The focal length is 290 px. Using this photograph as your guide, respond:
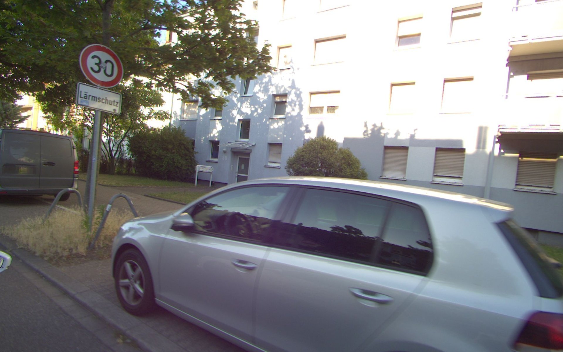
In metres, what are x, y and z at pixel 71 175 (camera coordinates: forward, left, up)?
(7.93, 5.78, 0.22)

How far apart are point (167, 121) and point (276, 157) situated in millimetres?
10644

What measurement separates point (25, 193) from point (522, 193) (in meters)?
15.3

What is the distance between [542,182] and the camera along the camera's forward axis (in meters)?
10.3

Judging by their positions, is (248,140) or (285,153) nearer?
(285,153)

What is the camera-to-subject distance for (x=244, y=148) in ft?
59.3

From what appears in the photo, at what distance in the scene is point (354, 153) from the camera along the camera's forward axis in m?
13.8

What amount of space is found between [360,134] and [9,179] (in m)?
12.3

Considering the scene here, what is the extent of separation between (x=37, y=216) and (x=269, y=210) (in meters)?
5.93

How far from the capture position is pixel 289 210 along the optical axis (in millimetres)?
2068

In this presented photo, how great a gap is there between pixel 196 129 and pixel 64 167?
13.2 m

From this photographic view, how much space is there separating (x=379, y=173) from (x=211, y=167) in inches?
446

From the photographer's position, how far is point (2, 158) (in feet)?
22.2

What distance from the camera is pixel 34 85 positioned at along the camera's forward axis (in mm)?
12880

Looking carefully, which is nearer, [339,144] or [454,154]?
[454,154]

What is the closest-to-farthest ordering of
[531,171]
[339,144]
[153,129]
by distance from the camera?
[531,171] < [339,144] < [153,129]

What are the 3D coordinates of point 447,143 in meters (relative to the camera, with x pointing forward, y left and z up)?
(11.72, -6.65, 1.59)

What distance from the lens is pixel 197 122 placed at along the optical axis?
2049 cm

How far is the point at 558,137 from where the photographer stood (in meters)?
9.87

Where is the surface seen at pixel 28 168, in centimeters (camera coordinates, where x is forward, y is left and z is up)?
(718, 631, 36)

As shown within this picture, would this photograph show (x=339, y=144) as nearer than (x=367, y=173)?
No

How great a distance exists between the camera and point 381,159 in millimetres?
13102

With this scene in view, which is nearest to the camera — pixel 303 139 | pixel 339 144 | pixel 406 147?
pixel 406 147
